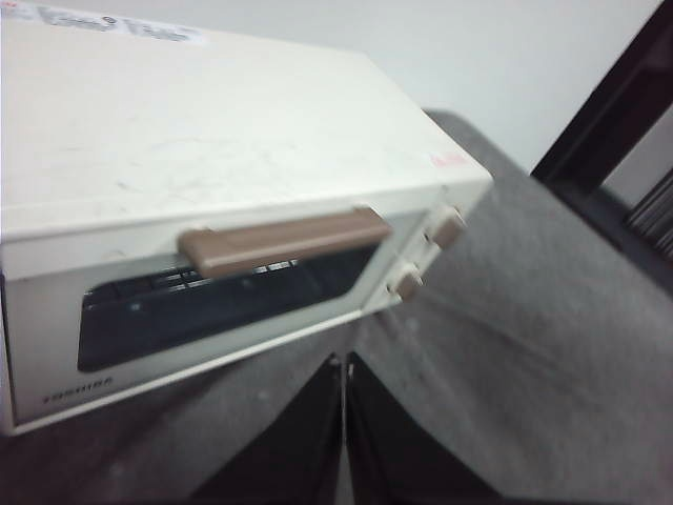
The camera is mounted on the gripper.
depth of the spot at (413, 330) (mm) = 547
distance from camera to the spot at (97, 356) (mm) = 289
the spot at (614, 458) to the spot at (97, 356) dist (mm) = 532
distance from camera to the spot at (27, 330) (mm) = 239
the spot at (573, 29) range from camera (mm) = 1187
